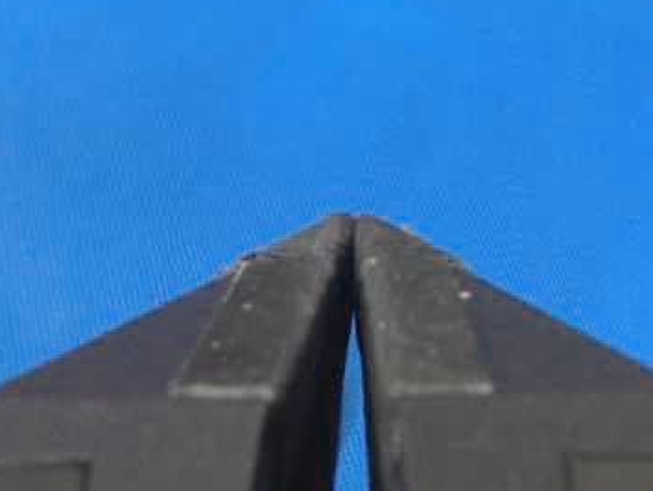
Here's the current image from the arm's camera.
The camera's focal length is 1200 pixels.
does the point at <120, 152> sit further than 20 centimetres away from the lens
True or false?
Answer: true
